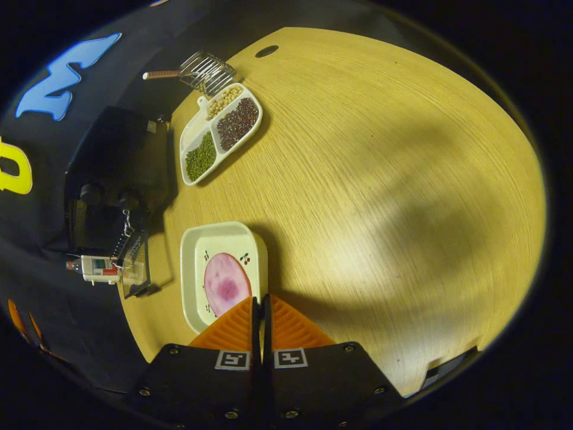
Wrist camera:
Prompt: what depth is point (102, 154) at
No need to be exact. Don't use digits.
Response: seventeen centimetres

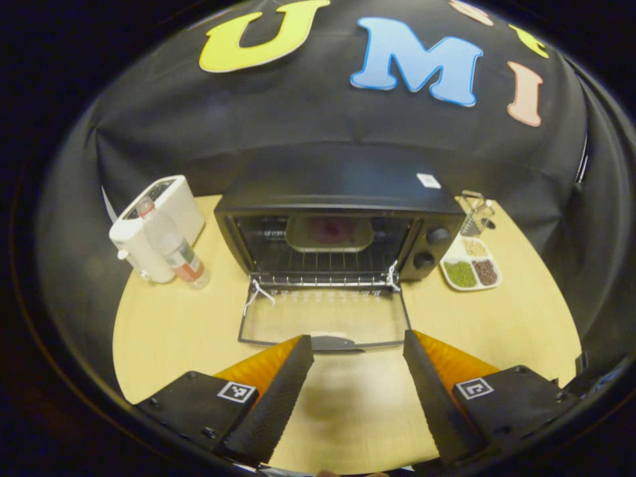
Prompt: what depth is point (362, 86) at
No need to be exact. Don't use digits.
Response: thirty-eight centimetres

